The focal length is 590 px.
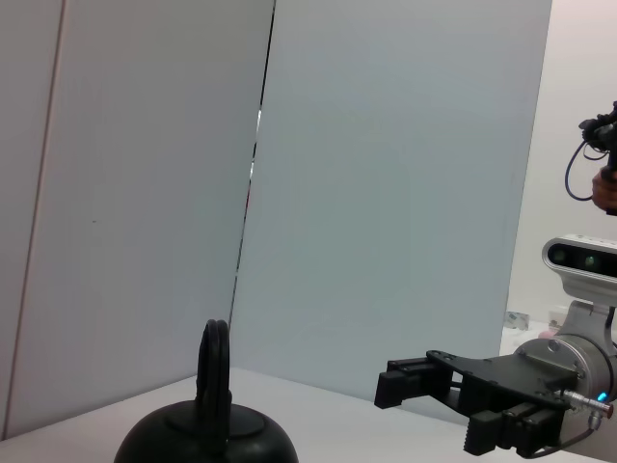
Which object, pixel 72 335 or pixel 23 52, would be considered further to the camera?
pixel 72 335

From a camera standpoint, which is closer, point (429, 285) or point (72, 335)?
point (72, 335)

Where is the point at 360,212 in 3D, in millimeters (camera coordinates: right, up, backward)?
(84, 31, -849)

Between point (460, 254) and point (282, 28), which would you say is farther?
point (282, 28)

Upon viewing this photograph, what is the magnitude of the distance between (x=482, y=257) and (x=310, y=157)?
284mm

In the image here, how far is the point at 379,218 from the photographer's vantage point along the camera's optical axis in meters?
0.838

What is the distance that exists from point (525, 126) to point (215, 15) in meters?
0.423

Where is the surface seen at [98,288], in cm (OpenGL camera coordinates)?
(-21.7, -5.9, -63.1)

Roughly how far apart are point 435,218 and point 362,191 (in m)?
0.111

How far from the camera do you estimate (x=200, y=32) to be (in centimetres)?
72.4

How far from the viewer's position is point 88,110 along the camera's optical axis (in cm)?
57.4

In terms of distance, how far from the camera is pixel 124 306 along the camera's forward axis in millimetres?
676

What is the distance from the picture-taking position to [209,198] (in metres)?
0.806

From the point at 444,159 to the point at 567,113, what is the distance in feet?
5.756

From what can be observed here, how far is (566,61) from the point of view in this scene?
2.313 metres

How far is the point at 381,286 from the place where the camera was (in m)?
0.838

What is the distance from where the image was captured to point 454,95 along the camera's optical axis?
2.624 ft

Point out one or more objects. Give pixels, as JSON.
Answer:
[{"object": "teapot", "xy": [208, 441]}]
